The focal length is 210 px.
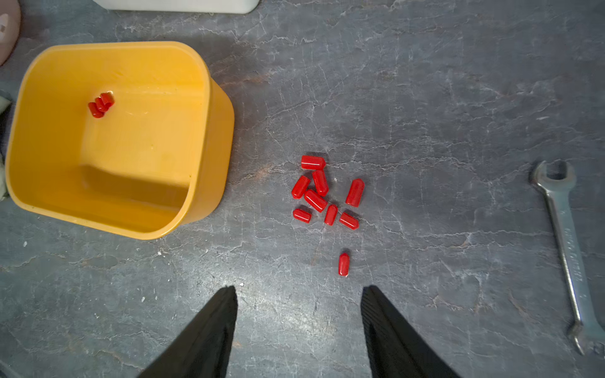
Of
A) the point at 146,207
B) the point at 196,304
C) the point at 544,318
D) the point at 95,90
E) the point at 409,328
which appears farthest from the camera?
the point at 95,90

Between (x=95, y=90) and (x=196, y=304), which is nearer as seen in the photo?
(x=196, y=304)

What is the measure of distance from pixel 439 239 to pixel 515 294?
6.5 cm

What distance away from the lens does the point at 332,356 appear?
197 mm

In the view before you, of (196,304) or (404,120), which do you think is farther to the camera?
(196,304)

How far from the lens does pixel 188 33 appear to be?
267mm

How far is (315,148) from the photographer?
8.56 inches

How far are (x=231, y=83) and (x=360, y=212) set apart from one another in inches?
7.77

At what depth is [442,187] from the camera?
0.617 feet

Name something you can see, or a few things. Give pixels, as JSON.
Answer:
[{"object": "steel wrench", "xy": [566, 242]}]

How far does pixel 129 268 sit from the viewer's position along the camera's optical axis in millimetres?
260

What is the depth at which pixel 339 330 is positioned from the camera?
0.20 m

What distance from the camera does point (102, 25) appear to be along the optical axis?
0.31 meters

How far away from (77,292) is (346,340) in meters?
0.34

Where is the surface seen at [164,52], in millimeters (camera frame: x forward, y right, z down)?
(194, -122, -112)

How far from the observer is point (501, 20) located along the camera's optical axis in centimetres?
18.8

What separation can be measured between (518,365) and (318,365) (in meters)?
0.16

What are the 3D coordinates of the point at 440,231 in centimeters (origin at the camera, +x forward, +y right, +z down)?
(18.6, 12.5, 3.9)
